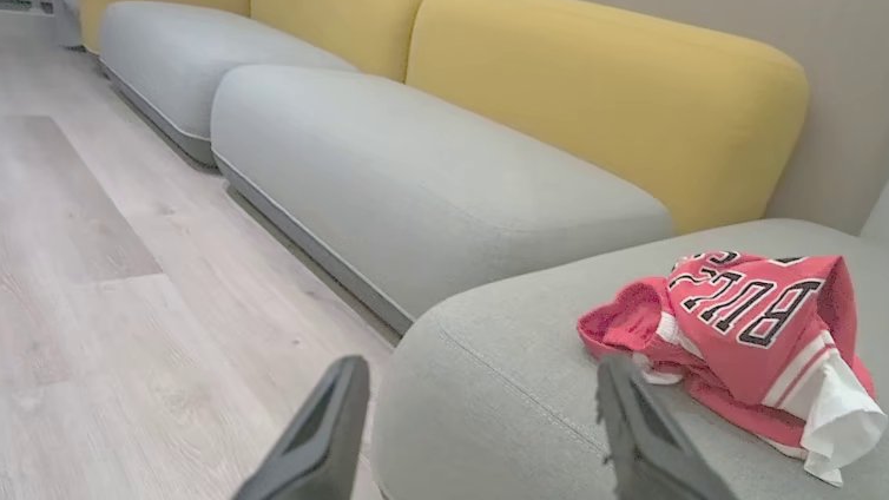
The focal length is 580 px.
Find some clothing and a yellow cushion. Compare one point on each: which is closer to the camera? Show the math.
Clothing: pixel (735, 328), depth ≈ 44.2 cm
Yellow cushion: pixel (667, 98), depth ≈ 122.5 cm
Comparison: 44.2 < 122.5
Closer to the camera: clothing
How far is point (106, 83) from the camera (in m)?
2.257
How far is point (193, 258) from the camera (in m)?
1.240
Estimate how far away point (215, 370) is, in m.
0.944
